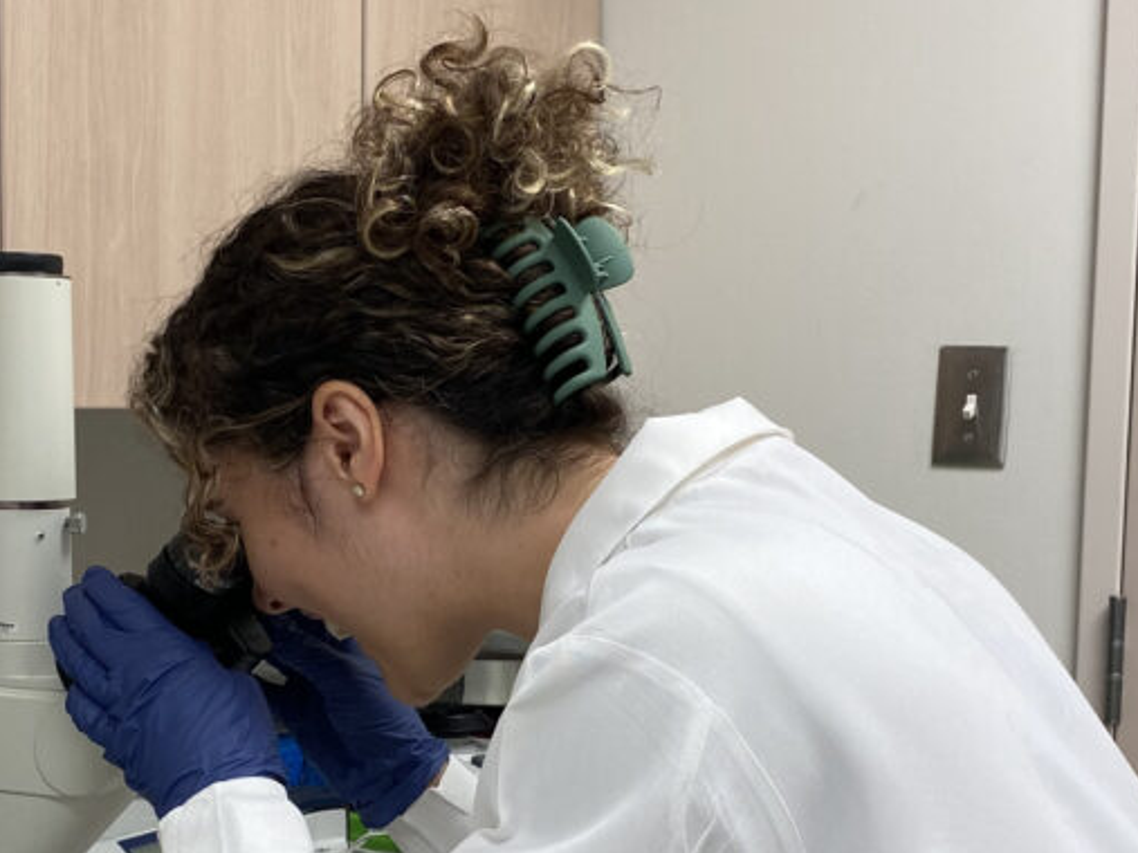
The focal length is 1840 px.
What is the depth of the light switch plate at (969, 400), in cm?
204.5
